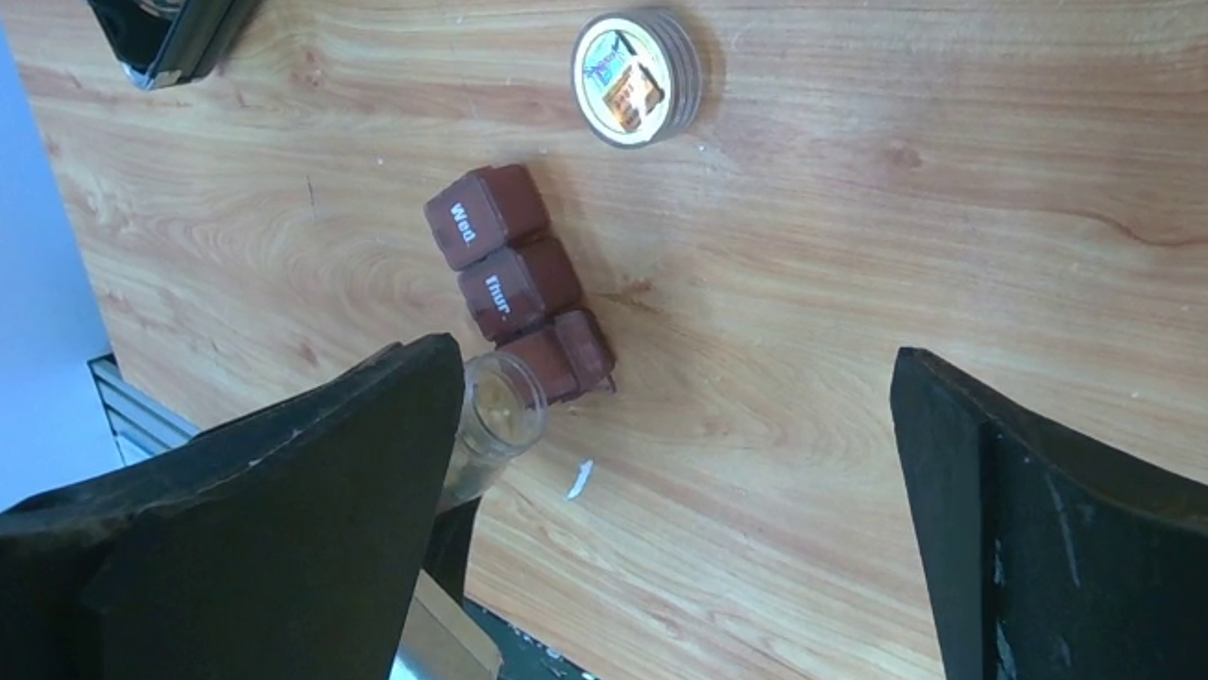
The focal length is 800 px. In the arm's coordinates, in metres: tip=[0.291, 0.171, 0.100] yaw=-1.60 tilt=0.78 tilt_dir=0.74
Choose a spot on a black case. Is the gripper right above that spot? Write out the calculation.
Black case: pixel (167, 50)
Where the gripper would land: (868, 236)
Offset right in the picture ≈ -0.319 m
Offset up in the picture ≈ 0.041 m
Picture right, in the arm's axes = (cos(yaw), sin(yaw)) = (cos(-1.60), sin(-1.60)) = (-0.029, -1.000)
Picture up, in the arm's axes = (-sin(yaw), cos(yaw)) = (1.000, -0.029)
Move = offset right × picture right + offset up × picture up = -0.319 × (-0.029, -1.000) + 0.041 × (1.000, -0.029) = (0.050, 0.318) m
Goal = tip + move = (0.291, 0.171) + (0.050, 0.318) = (0.341, 0.489) m
Length of the move = √(0.050² + 0.318²) = 0.322 m
Lined up (within 0.02 m)? 0.322 ≥ 0.02, so no
